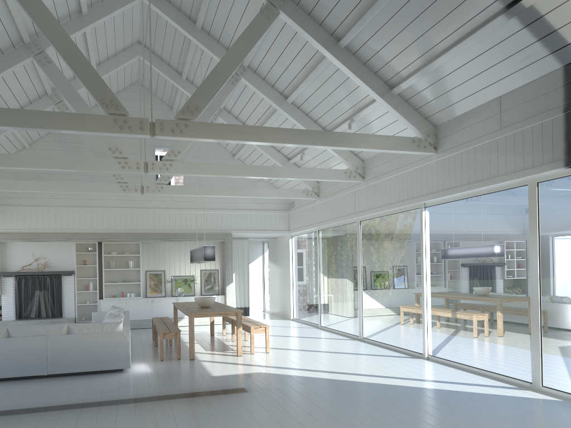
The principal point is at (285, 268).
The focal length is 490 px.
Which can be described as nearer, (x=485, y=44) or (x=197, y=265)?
(x=485, y=44)

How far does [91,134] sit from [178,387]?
3222mm

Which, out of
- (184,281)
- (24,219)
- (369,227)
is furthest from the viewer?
(184,281)

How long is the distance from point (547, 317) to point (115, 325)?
18.4ft

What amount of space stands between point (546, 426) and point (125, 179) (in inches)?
347

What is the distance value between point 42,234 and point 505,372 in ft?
34.4

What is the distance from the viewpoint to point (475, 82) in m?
5.98

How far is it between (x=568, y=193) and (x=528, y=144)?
768 millimetres

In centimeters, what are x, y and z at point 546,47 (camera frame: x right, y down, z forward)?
(265, -225, 500)

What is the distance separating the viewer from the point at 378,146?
6.89 metres

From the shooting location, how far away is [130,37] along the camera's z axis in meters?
10.00

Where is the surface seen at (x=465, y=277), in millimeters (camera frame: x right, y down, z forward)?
(2464, 128, 6734)

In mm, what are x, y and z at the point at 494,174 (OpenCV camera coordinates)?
(2576, -1150, 6064)

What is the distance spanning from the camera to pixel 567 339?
204 inches

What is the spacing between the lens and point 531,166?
5.50m

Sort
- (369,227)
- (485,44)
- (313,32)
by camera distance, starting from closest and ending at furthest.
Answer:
(485,44) < (313,32) < (369,227)

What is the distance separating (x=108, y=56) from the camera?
33.3 feet

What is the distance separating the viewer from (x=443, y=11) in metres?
5.34

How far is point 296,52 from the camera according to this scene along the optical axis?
7.53m

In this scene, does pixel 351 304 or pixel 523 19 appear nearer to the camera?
pixel 523 19

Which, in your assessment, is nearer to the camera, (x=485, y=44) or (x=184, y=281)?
(x=485, y=44)

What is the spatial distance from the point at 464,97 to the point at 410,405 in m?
3.96

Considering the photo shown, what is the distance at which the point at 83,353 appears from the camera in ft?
22.5
